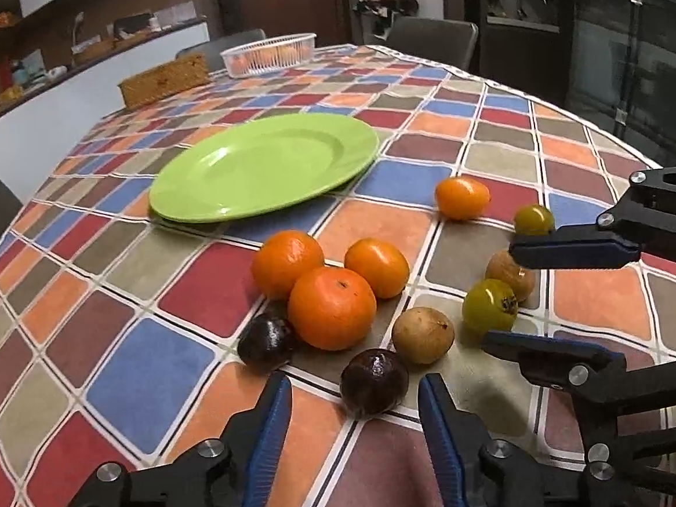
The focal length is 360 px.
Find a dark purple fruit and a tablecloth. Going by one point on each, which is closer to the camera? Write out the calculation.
Dark purple fruit: at (375, 381), depth ≈ 13.9 cm
Tablecloth: at (138, 378), depth ≈ 16.7 cm
Comparison: 13.9 < 16.7
Closer to the camera: dark purple fruit
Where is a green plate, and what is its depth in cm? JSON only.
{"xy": [265, 164], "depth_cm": 32.0}
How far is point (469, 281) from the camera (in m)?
0.196
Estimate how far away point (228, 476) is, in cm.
7.3
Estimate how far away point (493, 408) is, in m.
0.141
